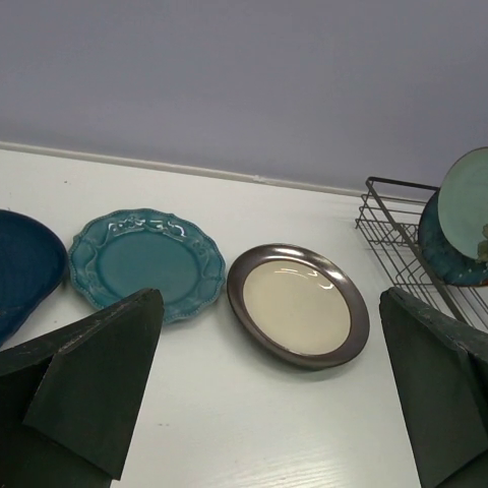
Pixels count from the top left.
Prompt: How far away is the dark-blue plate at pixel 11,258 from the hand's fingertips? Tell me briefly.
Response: The separation between the fingertips and the dark-blue plate at pixel 11,258 measures 445 millimeters.

